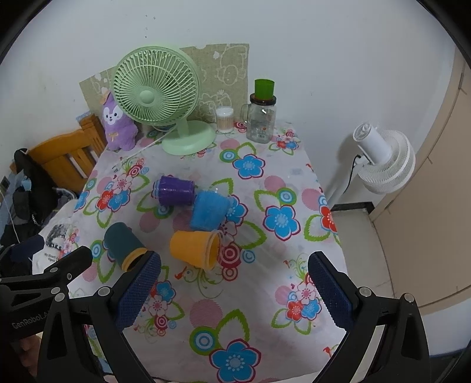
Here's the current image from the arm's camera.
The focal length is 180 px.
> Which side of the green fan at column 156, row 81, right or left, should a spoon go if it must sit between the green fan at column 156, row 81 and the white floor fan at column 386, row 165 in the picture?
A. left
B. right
B.
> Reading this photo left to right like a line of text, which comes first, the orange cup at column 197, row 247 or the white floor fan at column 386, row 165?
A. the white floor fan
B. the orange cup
B.
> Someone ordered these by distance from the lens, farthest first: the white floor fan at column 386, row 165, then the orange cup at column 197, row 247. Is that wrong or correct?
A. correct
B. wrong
A.
